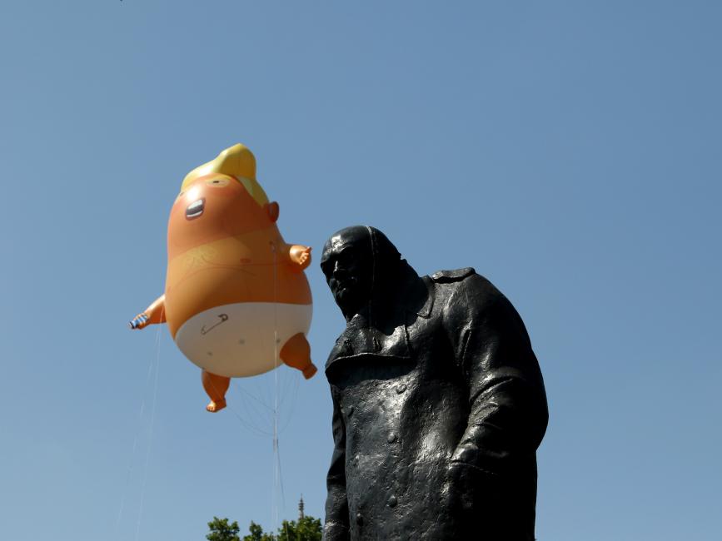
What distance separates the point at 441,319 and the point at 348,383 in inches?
23.5

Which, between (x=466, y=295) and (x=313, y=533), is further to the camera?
(x=313, y=533)

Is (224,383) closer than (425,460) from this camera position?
No

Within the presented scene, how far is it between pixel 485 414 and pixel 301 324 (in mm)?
18333

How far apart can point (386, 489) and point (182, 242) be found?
58.5 ft

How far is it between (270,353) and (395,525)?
17.5 meters

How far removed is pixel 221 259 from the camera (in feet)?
69.8

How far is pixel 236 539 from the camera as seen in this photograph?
28.9m

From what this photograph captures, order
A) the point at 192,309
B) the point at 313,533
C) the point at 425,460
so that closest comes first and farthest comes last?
the point at 425,460 → the point at 192,309 → the point at 313,533

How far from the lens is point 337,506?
517cm

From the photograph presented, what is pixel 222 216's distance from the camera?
21820mm

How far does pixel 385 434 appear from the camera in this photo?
4846 millimetres

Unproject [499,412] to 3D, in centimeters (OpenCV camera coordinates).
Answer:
(60, 62, 451)

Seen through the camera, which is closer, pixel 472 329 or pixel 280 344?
pixel 472 329

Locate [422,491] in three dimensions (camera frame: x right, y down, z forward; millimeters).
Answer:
(271, 974, 4559)

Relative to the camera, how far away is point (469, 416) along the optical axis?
184 inches

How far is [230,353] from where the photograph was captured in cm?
2139

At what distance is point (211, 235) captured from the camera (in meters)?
21.6

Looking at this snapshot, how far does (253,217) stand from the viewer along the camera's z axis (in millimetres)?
22407

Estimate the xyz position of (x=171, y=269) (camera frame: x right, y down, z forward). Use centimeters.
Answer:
(-413, -3, 2243)

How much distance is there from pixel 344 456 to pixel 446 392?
78 centimetres

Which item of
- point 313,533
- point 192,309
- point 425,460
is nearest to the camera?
point 425,460

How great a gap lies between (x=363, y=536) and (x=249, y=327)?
16.6m
